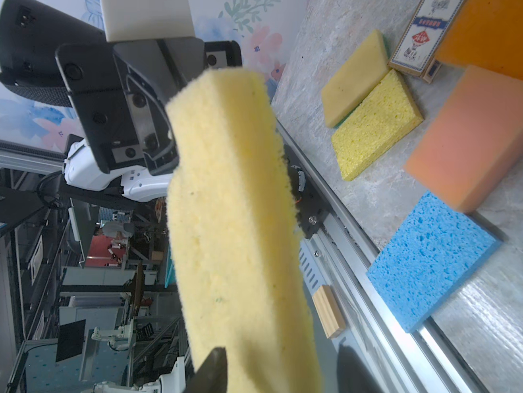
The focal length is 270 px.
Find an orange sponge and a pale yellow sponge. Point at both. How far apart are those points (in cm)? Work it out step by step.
Orange sponge: pixel (496, 112), depth ≈ 21.4 cm
Pale yellow sponge: pixel (387, 115), depth ≈ 32.2 cm
Offset in the image plane ≈ 5.6 cm
Depth offset = 32.2 - 21.4 = 10.8 cm
Straight-line distance = √(offset in the image plane² + depth offset²) = √(5.6² + 10.8²) = 12.2 cm
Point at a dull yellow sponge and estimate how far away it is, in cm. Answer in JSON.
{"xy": [363, 69], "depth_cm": 36.0}
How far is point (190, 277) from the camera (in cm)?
12.4
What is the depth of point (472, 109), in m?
0.229
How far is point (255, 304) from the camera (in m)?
0.091
